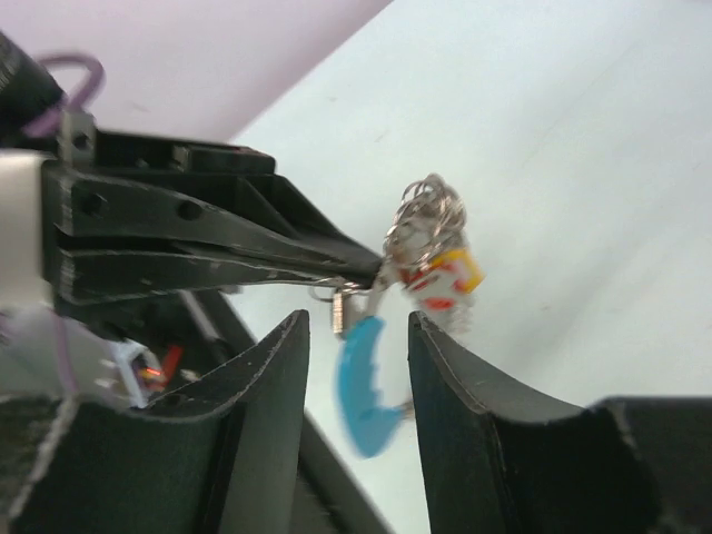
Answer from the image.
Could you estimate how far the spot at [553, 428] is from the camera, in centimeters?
around 4.3 cm

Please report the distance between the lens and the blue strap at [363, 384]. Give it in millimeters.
around 188 mm

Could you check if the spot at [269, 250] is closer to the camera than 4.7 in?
no

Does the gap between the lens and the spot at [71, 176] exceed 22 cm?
no

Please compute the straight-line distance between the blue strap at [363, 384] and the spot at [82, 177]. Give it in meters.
around 0.133 m

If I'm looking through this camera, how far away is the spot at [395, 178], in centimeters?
around 57.5 cm

